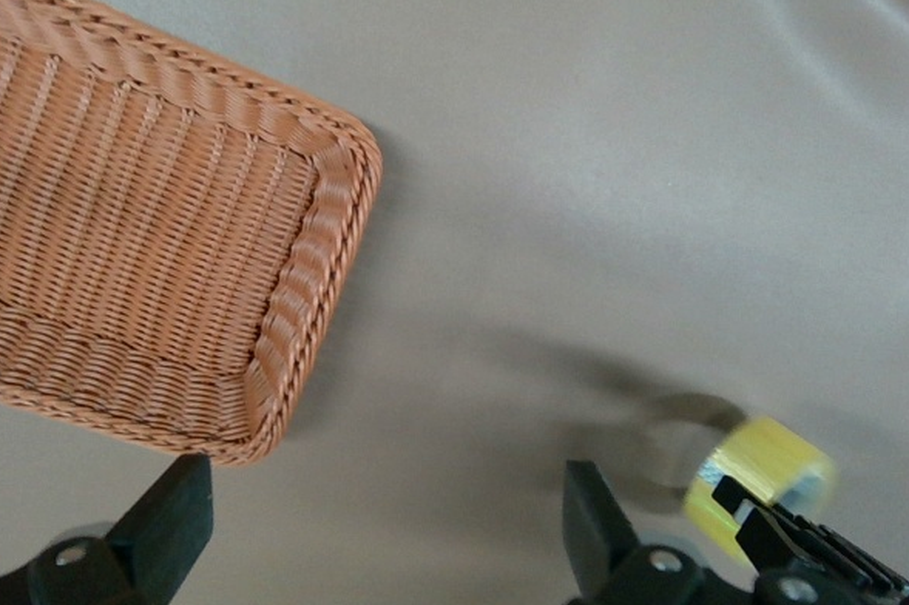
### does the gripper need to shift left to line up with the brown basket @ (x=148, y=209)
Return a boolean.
true

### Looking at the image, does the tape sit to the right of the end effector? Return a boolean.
true

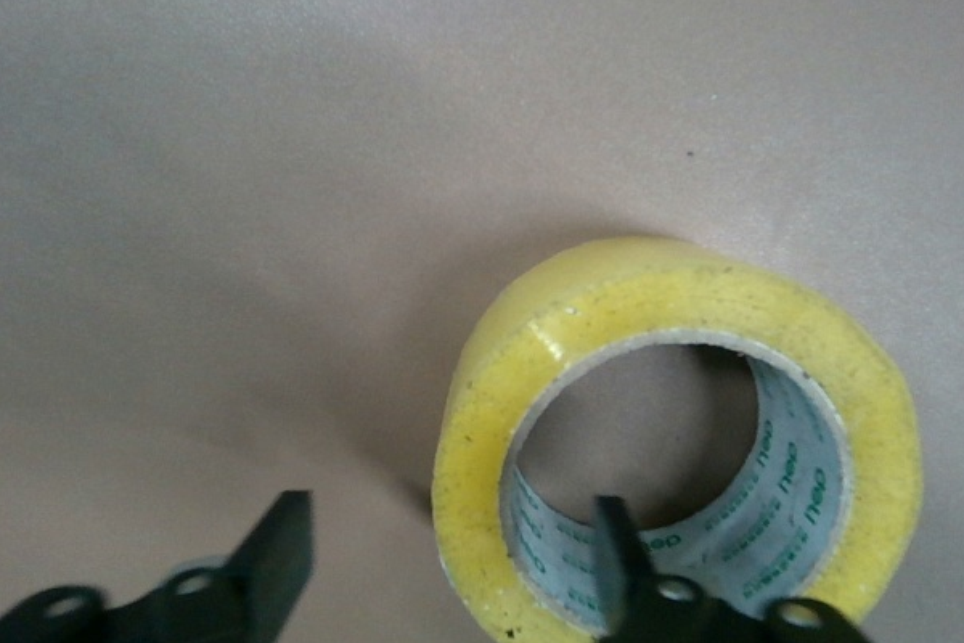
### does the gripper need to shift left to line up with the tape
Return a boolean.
false

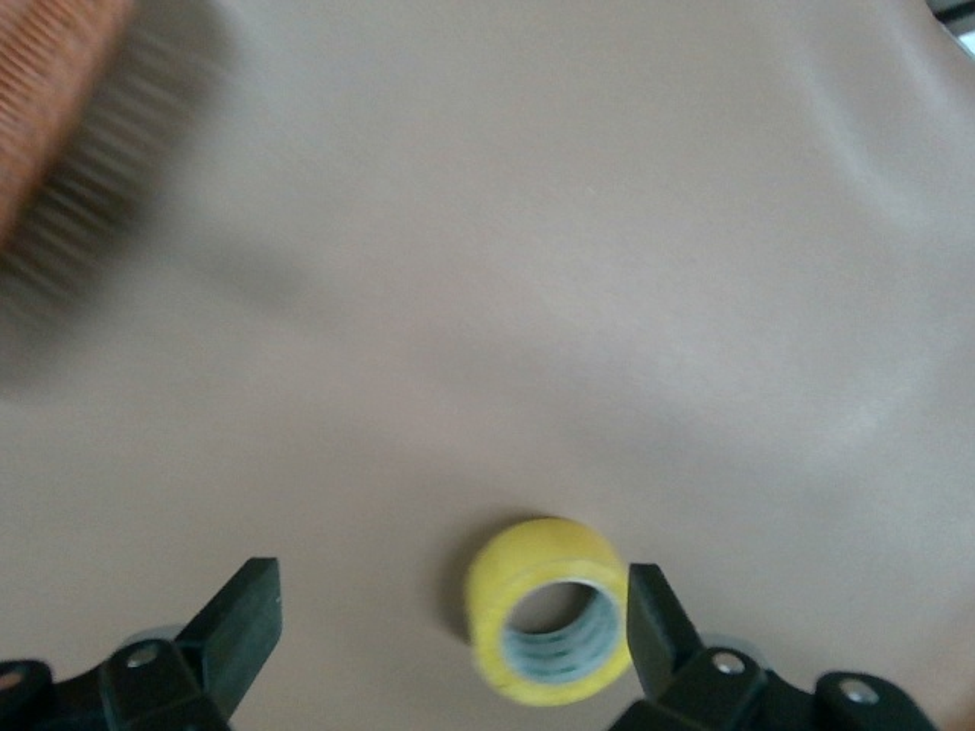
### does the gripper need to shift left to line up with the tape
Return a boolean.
false

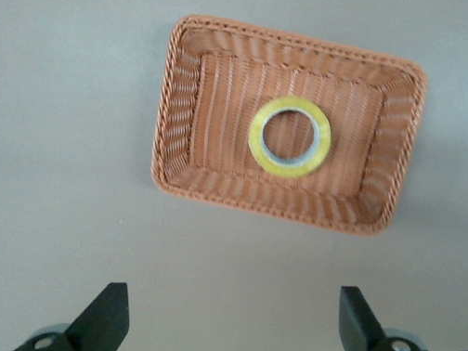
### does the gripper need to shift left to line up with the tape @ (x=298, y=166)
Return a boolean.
false

